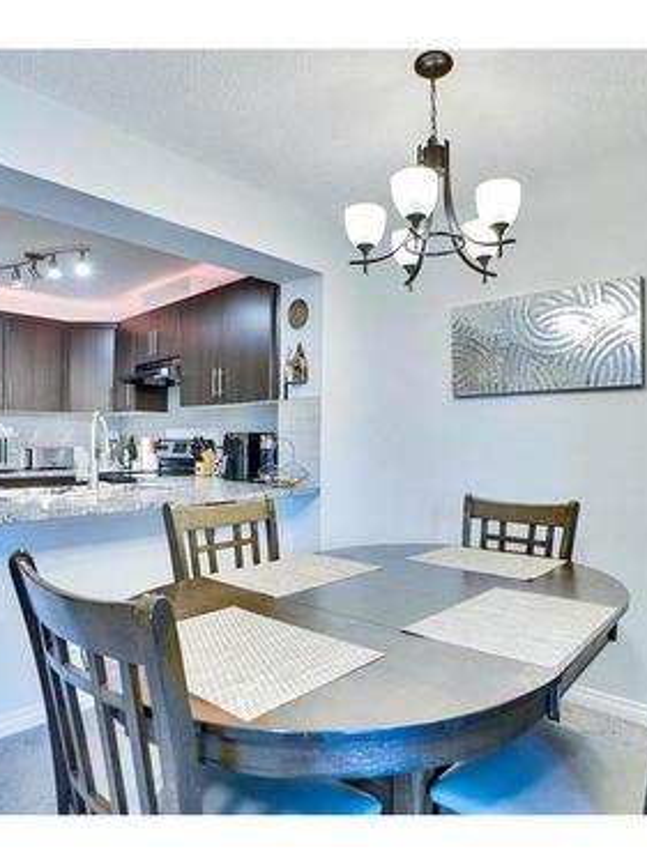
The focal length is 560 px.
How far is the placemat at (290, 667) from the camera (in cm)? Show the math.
Opposite edges: (176, 623), (346, 675)
True span: about 31.7 cm
Span in pixels = sqrt((346 - 176)^2 + (675 - 623)^2) = 178 px
Distance = focal length * true span / span in pixels = 560 * 31.7 / 178 = 99.7 cm
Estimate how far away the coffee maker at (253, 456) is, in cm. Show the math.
Opposite edges: (222, 456), (278, 456)
True span: about 34.2 cm
Span in pixels = 278 - 222 = 56 px
Distance = focal length * true span / span in pixels = 560 * 34.2 / 56 = 342.0 cm
